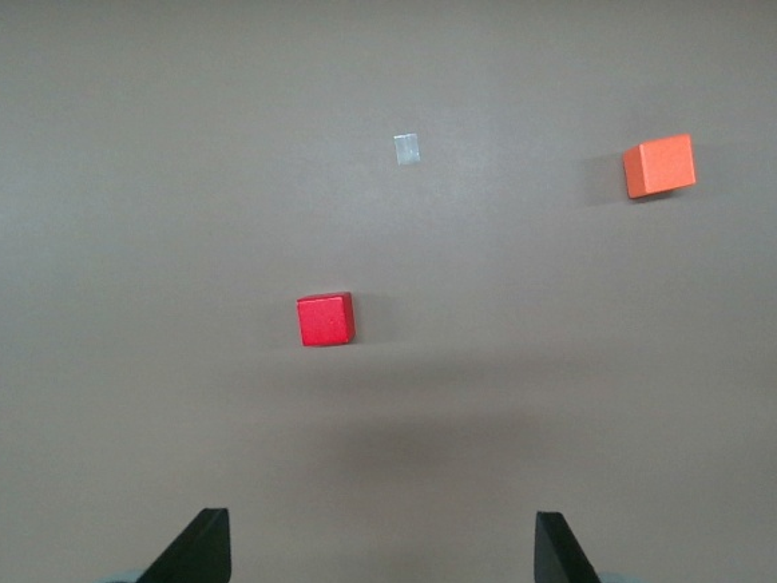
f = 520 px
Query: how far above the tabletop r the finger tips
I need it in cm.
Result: 42.0 cm
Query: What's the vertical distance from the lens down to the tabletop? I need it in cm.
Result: 57.3 cm
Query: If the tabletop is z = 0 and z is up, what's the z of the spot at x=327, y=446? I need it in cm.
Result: 0.0 cm
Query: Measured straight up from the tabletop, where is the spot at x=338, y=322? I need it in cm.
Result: 4.6 cm
